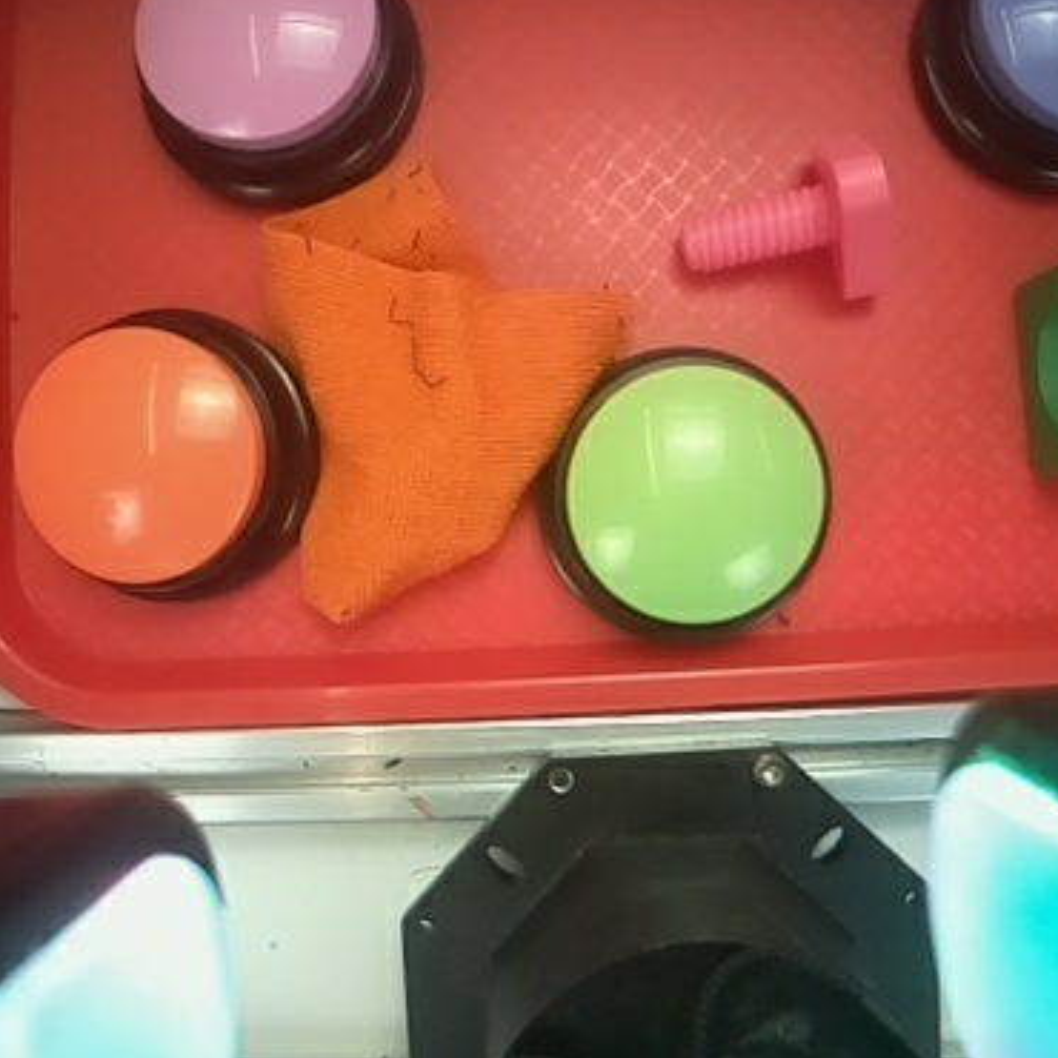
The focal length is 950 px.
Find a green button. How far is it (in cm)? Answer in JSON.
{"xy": [693, 490], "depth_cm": 24.5}
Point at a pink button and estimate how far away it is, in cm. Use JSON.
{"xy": [270, 38], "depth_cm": 23.6}
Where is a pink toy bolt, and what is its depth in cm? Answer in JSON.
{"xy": [802, 227], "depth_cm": 26.3}
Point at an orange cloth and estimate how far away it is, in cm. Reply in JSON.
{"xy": [424, 393], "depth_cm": 24.3}
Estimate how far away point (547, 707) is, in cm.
26.0
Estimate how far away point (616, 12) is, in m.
0.278
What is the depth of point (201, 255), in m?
0.268
